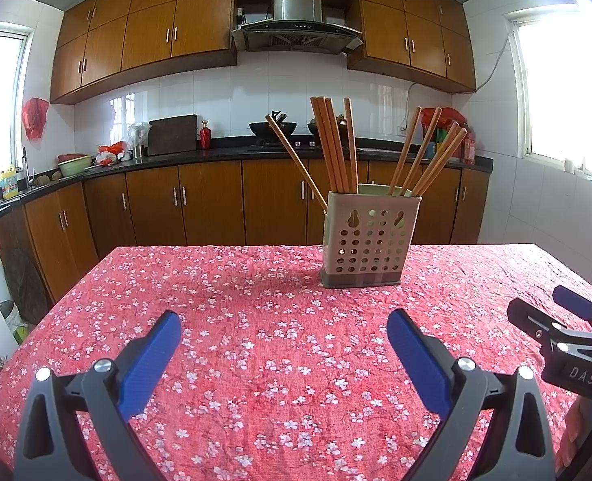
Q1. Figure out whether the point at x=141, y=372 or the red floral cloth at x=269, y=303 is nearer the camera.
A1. The closer one is the point at x=141, y=372.

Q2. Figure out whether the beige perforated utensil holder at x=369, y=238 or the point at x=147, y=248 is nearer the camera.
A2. The closer one is the beige perforated utensil holder at x=369, y=238.

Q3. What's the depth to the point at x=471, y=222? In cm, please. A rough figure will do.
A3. Estimated at 170 cm.

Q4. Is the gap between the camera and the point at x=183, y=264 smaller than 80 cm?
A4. yes

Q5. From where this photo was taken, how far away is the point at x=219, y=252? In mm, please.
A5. I'd estimate 459 mm.

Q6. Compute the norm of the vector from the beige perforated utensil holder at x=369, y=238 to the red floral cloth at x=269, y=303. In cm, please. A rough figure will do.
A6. ~16 cm

